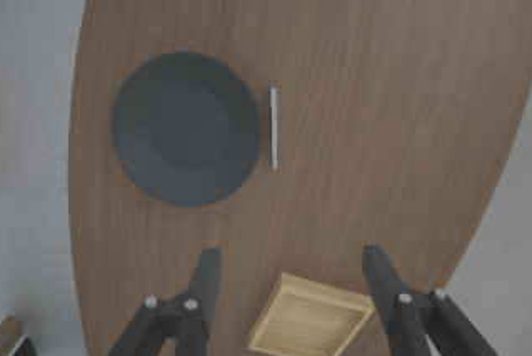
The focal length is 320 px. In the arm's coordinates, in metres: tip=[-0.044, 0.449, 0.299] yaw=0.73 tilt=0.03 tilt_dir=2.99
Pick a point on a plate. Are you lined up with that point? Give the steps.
Plate: at (187, 129)
Spot straight below the gripper: (284, 145)
Error right in the picture ≈ -0.100 m
Error up in the picture ≈ 0.019 m
Picture right, in the arm's axes = (cos(yaw), sin(yaw)) = (cos(0.73), sin(0.73)) = (0.745, 0.667)
Picture up, in the arm's axes = (-sin(yaw), cos(yaw)) = (-0.667, 0.745)
Move = error right × picture right + error up × picture up = -0.100 × (0.745, 0.667) + 0.019 × (-0.667, 0.745) = (-0.087, -0.053) m
Target = tip + move = (-0.044, 0.449) + (-0.087, -0.053) = (-0.131, 0.396) m
Distance to move = √((-0.087)² + (-0.053)²) = 0.102 m
Lined up (within 0.02 m)? 0.102 ≥ 0.02, so no
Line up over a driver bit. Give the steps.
Driver bit: at (274, 126)
Spot straight below the gripper: (284, 145)
Error right in the picture ≈ -0.010 m
Error up in the picture ≈ 0.022 m
Picture right, in the arm's axes = (cos(yaw), sin(yaw)) = (cos(0.73), sin(0.73)) = (0.745, 0.667)
Picture up, in the arm's axes = (-sin(yaw), cos(yaw)) = (-0.667, 0.745)
Move = error right × picture right + error up × picture up = -0.010 × (0.745, 0.667) + 0.022 × (-0.667, 0.745) = (-0.022, 0.010) m
Target = tip + move = (-0.044, 0.449) + (-0.022, 0.010) = (-0.066, 0.459) m
Distance to move = √((-0.022)² + 0.010²) = 0.024 m
Lined up already (within 0.02 m)? 0.024 ≥ 0.02, so no
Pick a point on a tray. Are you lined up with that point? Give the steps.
Tray: at (309, 320)
Spot straight below the gripper: (284, 145)
Error right in the picture ≈ 0.038 m
Error up in the picture ≈ -0.245 m
Picture right, in the arm's axes = (cos(yaw), sin(yaw)) = (cos(0.73), sin(0.73)) = (0.745, 0.667)
Picture up, in the arm's axes = (-sin(yaw), cos(yaw)) = (-0.667, 0.745)
Move = error right × picture right + error up × picture up = 0.038 × (0.745, 0.667) + (-0.245) × (-0.667, 0.745) = (0.192, -0.157) m
Target = tip + move = (-0.044, 0.449) + (0.192, -0.157) = (0.148, 0.292) m
Distance to move = √(0.192² + (-0.157)²) = 0.248 m
Lined up (within 0.02 m)? 0.248 ≥ 0.02, so no
